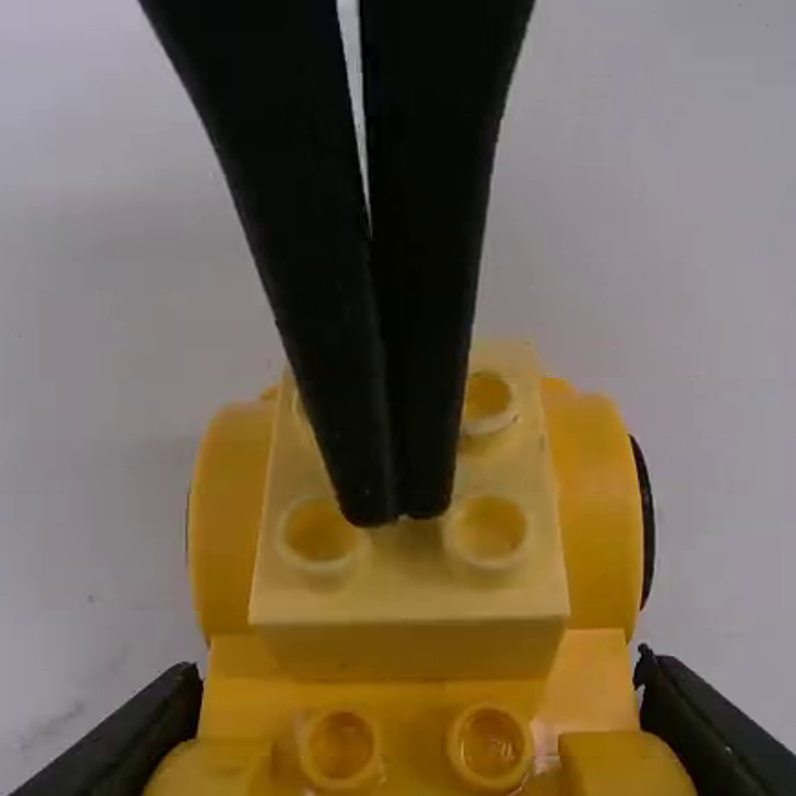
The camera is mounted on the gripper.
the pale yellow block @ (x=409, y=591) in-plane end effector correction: 2mm to the left and 26mm up
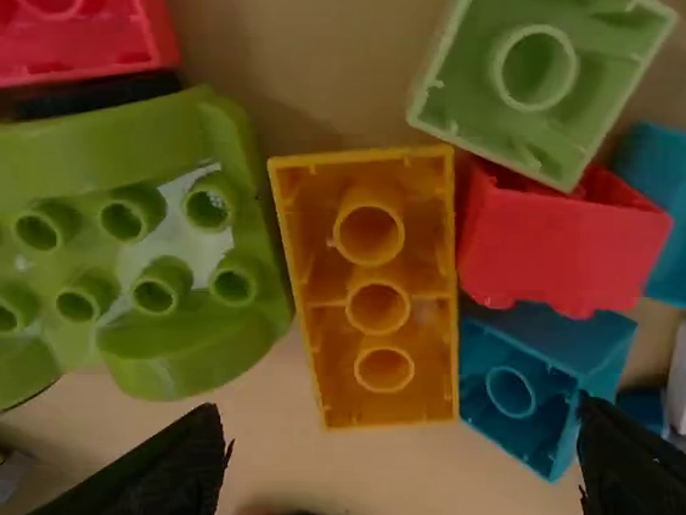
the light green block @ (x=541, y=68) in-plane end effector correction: 24mm to the right and 66mm up
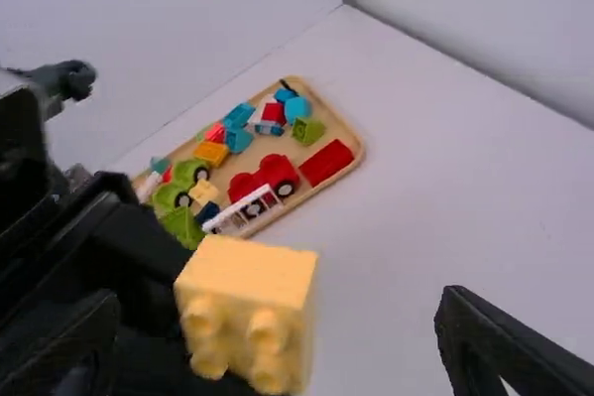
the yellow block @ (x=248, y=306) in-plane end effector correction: 8mm to the left and 3mm up
